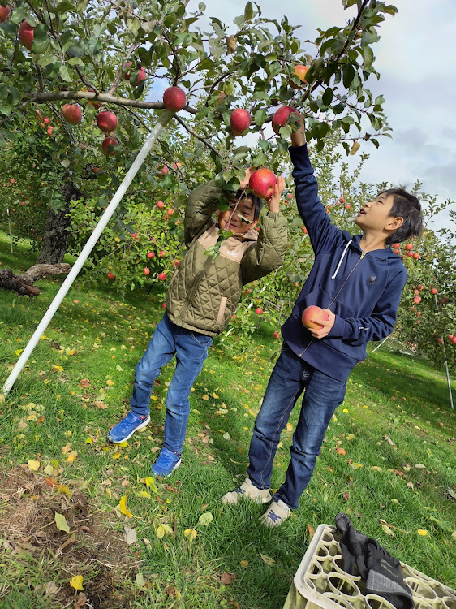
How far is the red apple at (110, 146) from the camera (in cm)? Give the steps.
Edges: (110, 136), (110, 155)
Real size ≈ 10.2 cm
Size in pixels = 155 − 136 = 19 px
Focal length ≈ 400 px
Distance = focal length × real size ÷ size in pixels = 400 × 10.2 ÷ 19 = 214.7 cm
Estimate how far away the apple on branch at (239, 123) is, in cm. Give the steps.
Edges: (240, 108), (240, 135)
Real size ≈ 11.8 cm
Size in pixels = 135 − 108 = 27 px
Distance = focal length × real size ÷ size in pixels = 400 × 11.8 ÷ 27 = 174.8 cm
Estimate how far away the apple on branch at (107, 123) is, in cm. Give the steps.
Edges: (106, 111), (106, 133)
Real size ≈ 11.0 cm
Size in pixels = 133 − 111 = 22 px
Distance = focal length × real size ÷ size in pixels = 400 × 11.0 ÷ 22 = 200.0 cm
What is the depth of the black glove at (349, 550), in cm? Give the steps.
Edges: (344, 513), (354, 575)
Real size ≈ 26.0 cm
Size in pixels = √((354 − 344)² + (575 − 513)²) = 63 px
Distance = focal length × real size ÷ size in pixels = 400 × 26.0 ÷ 63 = 165.1 cm
